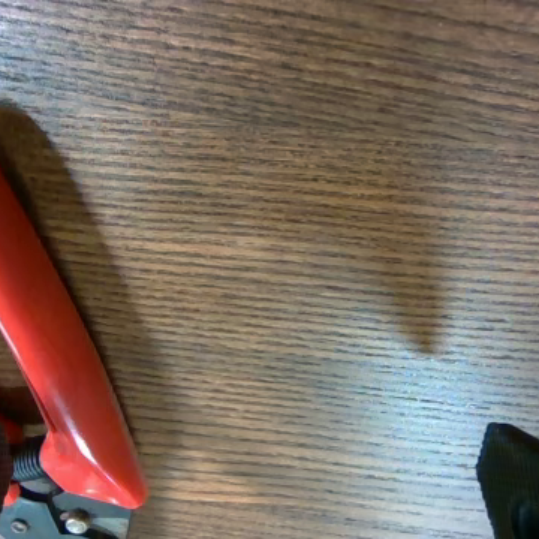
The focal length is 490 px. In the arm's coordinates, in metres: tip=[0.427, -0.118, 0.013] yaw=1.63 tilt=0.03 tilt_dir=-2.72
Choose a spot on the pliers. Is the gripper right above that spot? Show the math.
Pliers: pixel (81, 458)
Spot straight below the gripper: (246, 375)
Error right in the image ≈ -0.037 m
Error up in the image ≈ -0.012 m
Image right, in the arm's axes = (cos(yaw), sin(yaw)) = (cos(1.63), sin(1.63)) = (-0.059, 0.998)
Image up, in the arm's axes = (-sin(yaw), cos(yaw)) = (-0.998, -0.059)
Move = error right × image right + error up × image up = -0.037 × (-0.059, 0.998) + (-0.012) × (-0.998, -0.059) = (0.014, -0.036) m
Target = tip + move = (0.427, -0.118) + (0.014, -0.036) = (0.441, -0.154) m
Length of the move = √(0.014² + (-0.036)²) = 0.039 m
Lined up (within 0.02 m)? 0.039 ≥ 0.02, so no
